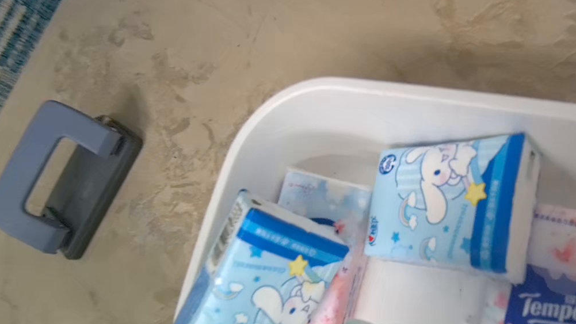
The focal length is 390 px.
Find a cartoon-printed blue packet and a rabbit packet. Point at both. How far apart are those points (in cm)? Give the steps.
Cartoon-printed blue packet: at (274, 259), depth ≈ 16.2 cm
Rabbit packet: at (454, 197), depth ≈ 16.5 cm
Gap across the image ≈ 8.0 cm
Depth gap = 16.5 − 16.2 = 0.3 cm
Total distance = √(gap across the image² + depth gap²) = √(8.0² + 0.3²) = 8.0 cm
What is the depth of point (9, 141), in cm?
39.0
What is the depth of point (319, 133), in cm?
23.0
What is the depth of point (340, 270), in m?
0.196
